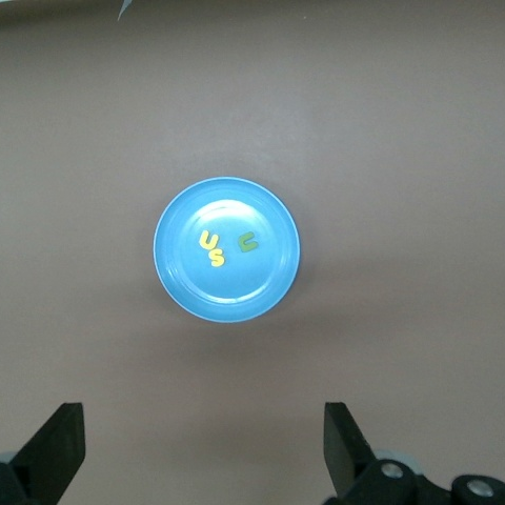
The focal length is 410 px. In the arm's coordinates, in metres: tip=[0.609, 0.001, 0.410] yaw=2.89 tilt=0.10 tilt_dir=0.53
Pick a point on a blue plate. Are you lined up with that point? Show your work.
Blue plate: pixel (226, 247)
Spot straight below the gripper: (244, 256)
Gap right in the picture ≈ -0.025 m
Gap up in the picture ≈ 0.011 m
Picture right, in the arm's axes = (cos(yaw), sin(yaw)) = (cos(2.89), sin(2.89)) = (-0.969, 0.249)
Picture up, in the arm's axes = (-sin(yaw), cos(yaw)) = (-0.249, -0.969)
Move = gap right * picture right + gap up * picture up = -0.025 * (-0.969, 0.249) + 0.011 * (-0.249, -0.969) = (0.021, -0.017) m
Target = tip + move = (0.609, 0.001) + (0.021, -0.017) = (0.630, -0.016) m
Length of the move = sqrt(0.021^2 + (-0.017)^2) = 0.027 m
Lined up (within 0.02 m)? 0.027 >= 0.02, so no
